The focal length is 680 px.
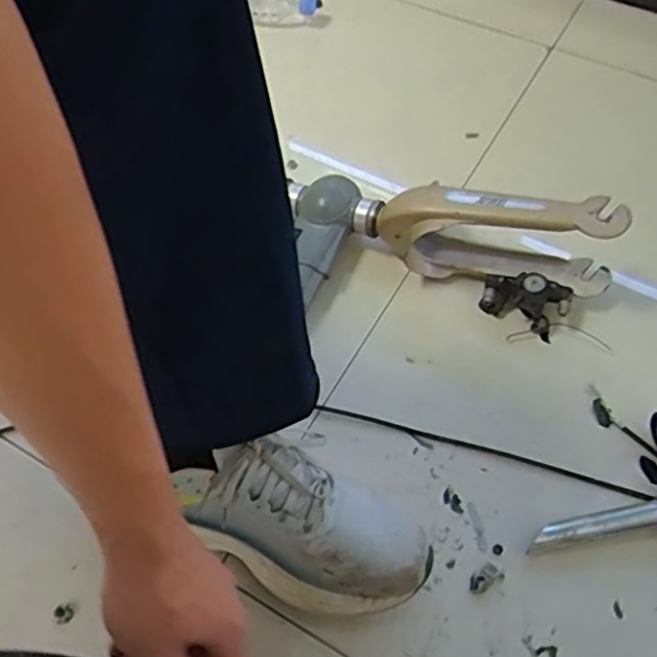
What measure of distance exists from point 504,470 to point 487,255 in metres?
0.233

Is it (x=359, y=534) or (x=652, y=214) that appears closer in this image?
(x=359, y=534)

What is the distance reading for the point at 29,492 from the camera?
60.9 centimetres

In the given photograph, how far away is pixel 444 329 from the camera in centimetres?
68.7

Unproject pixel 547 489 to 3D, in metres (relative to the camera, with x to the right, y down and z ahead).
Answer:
(0.194, 0.143, 0.598)

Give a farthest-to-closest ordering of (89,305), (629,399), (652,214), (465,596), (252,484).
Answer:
(652,214)
(629,399)
(465,596)
(252,484)
(89,305)

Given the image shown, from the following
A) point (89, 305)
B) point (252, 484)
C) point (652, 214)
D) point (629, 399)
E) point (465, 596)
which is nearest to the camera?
point (89, 305)

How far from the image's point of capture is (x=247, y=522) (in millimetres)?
510

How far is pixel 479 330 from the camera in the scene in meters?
0.686

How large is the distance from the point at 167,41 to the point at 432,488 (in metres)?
0.436

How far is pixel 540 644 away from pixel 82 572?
0.383 meters

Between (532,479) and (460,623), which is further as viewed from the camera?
(532,479)

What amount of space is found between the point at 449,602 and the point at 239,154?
403 millimetres

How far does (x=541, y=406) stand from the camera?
25.19 inches

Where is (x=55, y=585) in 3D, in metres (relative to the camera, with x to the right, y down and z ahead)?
(-0.231, 0.217, 0.572)

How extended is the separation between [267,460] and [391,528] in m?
0.110

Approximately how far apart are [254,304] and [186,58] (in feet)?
0.494

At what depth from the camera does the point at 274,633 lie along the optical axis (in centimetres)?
54.7

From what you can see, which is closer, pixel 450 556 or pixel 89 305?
pixel 89 305

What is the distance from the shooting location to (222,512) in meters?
0.508

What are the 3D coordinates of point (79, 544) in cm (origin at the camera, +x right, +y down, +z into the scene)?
(-21.6, 18.7, 58.5)

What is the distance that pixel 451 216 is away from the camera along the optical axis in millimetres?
647

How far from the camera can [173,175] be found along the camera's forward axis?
14.82 inches
